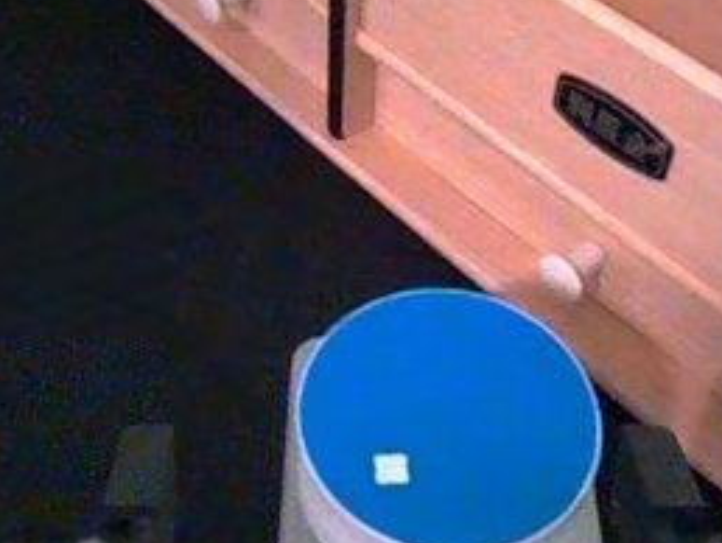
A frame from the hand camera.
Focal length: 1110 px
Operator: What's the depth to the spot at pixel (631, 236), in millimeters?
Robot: 241 mm from the camera.
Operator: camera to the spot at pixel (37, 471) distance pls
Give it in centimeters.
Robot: About 25.2 cm.
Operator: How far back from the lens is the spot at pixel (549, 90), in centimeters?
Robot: Around 23.7 cm.
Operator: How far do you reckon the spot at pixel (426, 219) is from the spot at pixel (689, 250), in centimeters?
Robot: Estimated: 8.0 cm.
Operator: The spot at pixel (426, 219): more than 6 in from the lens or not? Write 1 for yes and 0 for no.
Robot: 1
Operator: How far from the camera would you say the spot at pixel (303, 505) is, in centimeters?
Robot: I'd say 20.3 cm.
